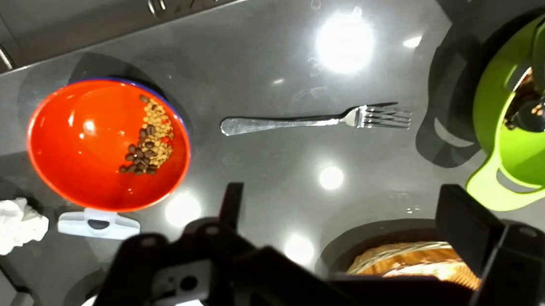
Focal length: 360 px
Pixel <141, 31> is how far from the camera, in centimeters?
34.0
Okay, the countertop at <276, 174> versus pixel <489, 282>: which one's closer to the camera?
pixel <489, 282>
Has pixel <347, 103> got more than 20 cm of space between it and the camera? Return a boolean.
True
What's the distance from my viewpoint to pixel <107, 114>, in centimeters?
35.8
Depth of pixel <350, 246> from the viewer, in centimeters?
50.3
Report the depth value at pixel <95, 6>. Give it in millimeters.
1106
